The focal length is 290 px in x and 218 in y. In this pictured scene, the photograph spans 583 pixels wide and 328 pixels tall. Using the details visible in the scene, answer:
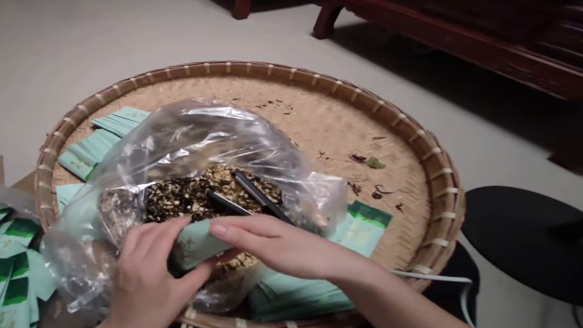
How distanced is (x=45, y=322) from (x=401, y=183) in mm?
618

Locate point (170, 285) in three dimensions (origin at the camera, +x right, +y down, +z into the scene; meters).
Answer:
(-0.110, 0.149, 0.270)

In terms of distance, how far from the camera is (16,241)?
0.38 metres

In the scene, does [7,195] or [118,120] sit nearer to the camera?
[7,195]

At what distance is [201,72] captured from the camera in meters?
0.68

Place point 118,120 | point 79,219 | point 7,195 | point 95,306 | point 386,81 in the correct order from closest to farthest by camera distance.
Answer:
point 95,306 → point 79,219 → point 7,195 → point 118,120 → point 386,81

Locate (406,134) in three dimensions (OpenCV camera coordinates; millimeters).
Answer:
(197, -79, 651)

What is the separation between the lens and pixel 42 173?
38.5 centimetres

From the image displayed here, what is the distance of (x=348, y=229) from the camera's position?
508mm

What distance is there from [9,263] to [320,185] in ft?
1.56

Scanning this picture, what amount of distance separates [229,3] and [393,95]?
4.321 ft

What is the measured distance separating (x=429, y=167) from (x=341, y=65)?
1.18 meters

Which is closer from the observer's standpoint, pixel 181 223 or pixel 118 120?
pixel 181 223

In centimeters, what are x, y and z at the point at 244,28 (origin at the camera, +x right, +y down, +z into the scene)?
(-26.2, -114.7, 175.4)

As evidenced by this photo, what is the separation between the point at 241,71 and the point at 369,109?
0.30m

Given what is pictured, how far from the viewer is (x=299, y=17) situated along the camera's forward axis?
6.173 feet

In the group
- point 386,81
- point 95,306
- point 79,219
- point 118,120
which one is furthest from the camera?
point 386,81

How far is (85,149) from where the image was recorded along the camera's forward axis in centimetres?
45.4

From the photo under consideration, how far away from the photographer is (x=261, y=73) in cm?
70.3

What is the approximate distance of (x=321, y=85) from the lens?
709 mm

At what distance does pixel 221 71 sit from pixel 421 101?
1.11m

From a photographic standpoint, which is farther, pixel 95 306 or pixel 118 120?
pixel 118 120

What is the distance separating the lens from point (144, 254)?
26.7 cm
